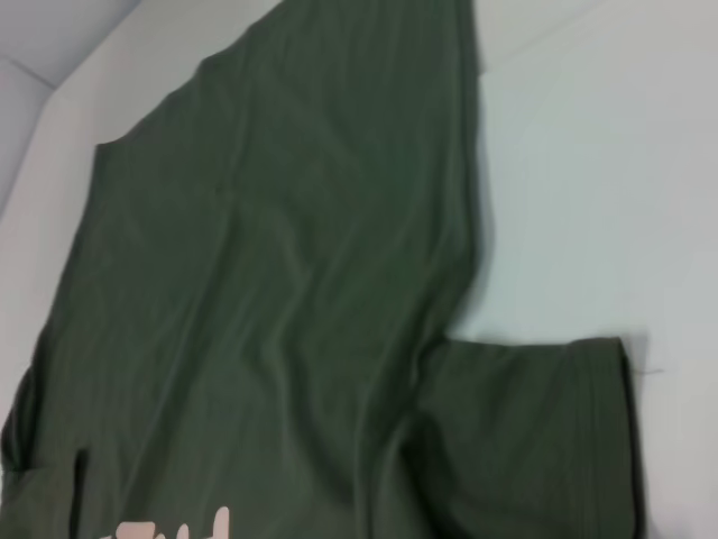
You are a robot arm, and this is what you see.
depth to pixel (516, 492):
27.0 cm
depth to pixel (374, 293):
37.6 cm
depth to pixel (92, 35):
107.8 cm
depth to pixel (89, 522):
48.3 cm
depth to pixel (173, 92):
75.9 cm
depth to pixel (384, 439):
32.4 cm
